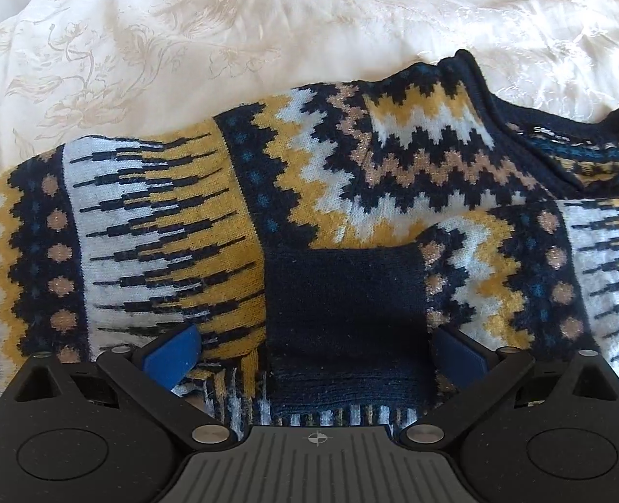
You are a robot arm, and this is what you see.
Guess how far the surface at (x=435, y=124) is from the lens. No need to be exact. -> around 165 millimetres
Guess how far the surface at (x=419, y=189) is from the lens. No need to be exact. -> around 156 millimetres
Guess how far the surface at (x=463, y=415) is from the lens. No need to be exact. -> around 65 millimetres
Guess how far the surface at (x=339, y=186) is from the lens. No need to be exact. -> around 157 millimetres
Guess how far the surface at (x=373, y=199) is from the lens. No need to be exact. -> around 155 millimetres
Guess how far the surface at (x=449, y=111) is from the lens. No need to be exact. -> around 167 millimetres
